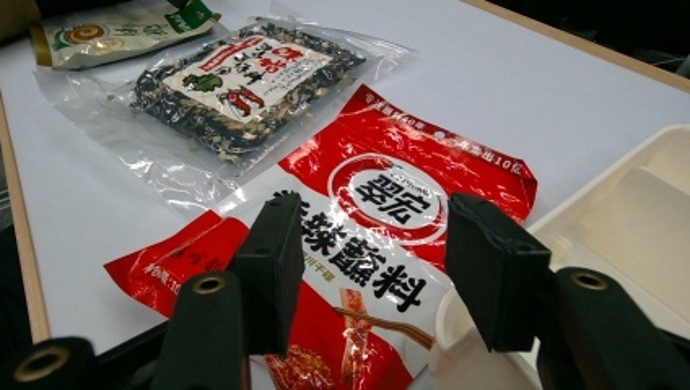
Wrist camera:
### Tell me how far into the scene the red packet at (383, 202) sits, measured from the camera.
approximately 233 mm

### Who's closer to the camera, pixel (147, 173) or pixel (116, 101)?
pixel (147, 173)

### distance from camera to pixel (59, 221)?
approximately 228 mm

